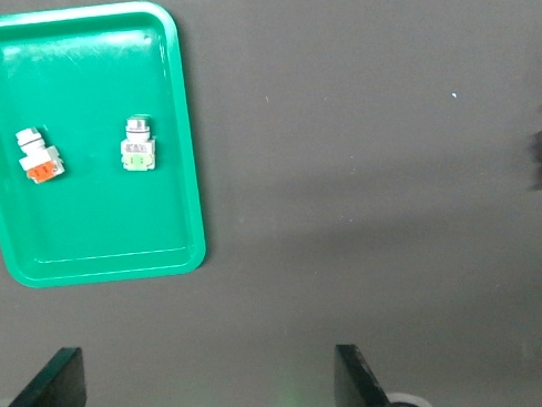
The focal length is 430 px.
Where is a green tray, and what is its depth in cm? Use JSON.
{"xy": [65, 73], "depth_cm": 51.7}
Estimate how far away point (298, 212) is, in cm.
57.8
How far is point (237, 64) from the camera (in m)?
0.518
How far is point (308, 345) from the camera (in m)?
0.643
